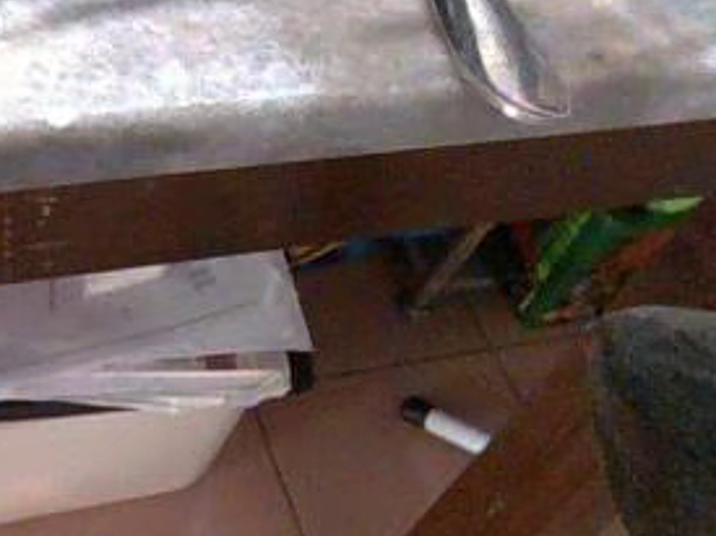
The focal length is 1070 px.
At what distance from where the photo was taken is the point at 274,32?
193 millimetres

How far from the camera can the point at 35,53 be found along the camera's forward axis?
171 millimetres

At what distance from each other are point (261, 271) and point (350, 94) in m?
0.595

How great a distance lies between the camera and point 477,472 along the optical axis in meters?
0.669

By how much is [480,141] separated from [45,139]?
90mm

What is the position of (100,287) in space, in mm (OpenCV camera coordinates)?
(-180, 15, 723)

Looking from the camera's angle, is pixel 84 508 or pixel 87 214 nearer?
pixel 87 214

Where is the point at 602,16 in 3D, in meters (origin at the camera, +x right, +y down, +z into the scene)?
(0.049, -0.051, 0.227)

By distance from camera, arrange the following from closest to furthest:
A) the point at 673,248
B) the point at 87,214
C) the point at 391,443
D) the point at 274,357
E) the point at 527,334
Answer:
the point at 87,214
the point at 673,248
the point at 274,357
the point at 391,443
the point at 527,334

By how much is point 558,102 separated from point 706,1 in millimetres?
56

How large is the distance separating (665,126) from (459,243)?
2.559 feet

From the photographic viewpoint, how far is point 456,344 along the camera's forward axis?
1.033 metres

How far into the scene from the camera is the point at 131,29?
0.596 ft

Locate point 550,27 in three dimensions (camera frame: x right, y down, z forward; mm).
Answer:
(38, -48, 219)

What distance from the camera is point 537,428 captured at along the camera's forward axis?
0.593 metres

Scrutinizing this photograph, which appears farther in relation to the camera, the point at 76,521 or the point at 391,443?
the point at 391,443

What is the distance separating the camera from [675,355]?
92 mm

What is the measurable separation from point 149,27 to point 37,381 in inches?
21.38

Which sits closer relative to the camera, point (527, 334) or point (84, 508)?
point (84, 508)

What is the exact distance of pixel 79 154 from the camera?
0.172 m

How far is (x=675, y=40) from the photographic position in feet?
0.755

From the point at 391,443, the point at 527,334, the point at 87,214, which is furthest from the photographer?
the point at 527,334

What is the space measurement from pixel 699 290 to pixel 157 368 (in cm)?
38.2
